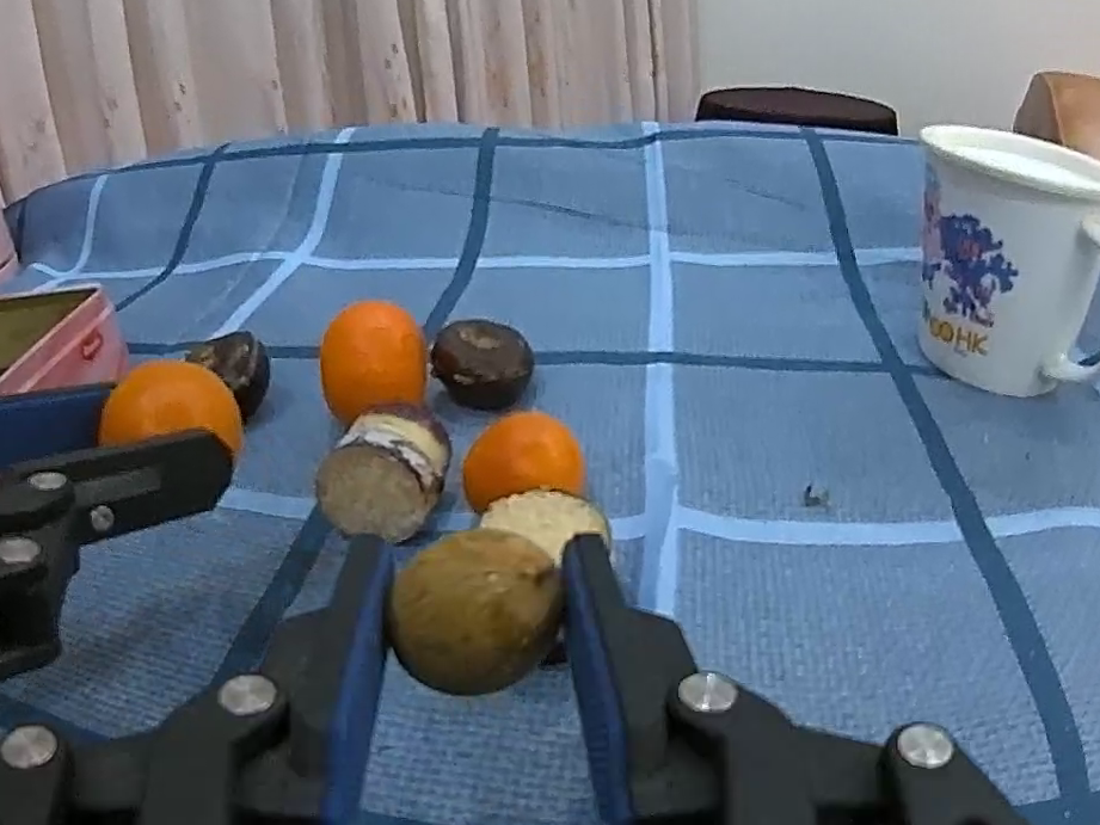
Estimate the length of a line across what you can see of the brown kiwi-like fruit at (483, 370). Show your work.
Actual size ~ 3.5 cm
Endpoints: (483, 320), (483, 410)
Size in pixels = 410 - 320 = 90 px
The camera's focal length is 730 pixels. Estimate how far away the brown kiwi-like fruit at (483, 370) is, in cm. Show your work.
Distance = focal length * actual size / size in pixels = 730 * 3.5 / 90 = 28.4 cm
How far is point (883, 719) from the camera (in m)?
0.136
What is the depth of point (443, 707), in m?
0.159
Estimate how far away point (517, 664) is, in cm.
10.4
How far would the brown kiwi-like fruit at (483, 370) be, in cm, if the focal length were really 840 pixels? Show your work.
Distance = focal length * actual size / size in pixels = 840 * 3.5 / 90 = 32.7 cm
